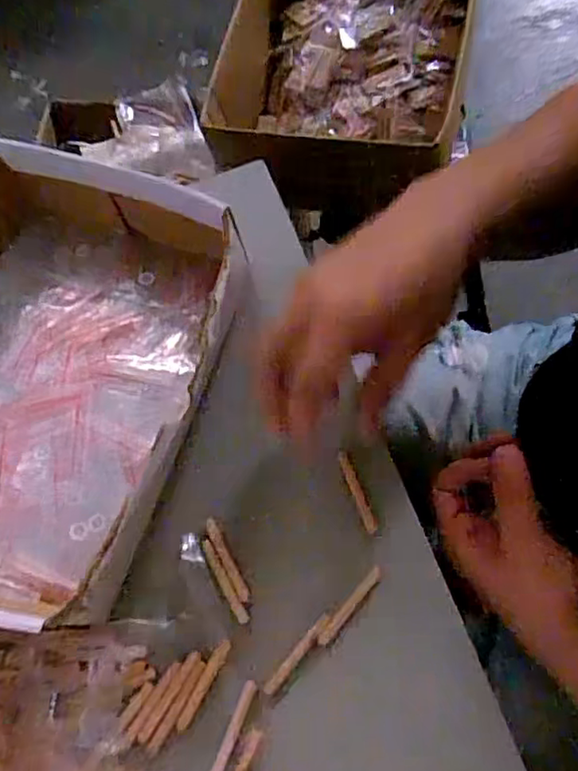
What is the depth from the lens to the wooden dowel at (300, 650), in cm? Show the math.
Edge pixels: (329, 615), (265, 695)
Physical span parallel to the image plane ≈ 5.4 cm
Span in pixels = √((329 - 265)² + (695 - 615)²) = 102 px
Focal length ≈ 620 px
Depth = focal length · physical span / span in pixels = 620 · 5.4 / 102 = 32.8 cm
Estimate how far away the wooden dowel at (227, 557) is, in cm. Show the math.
Edge pixels: (207, 519), (249, 603)
Physical span parallel to the image plane ≈ 5.2 cm
Span in pixels = √((249 - 207)² + (603 - 519)²) = 94 px
Depth = focal length · physical span / span in pixels = 620 · 5.2 / 94 = 34.3 cm
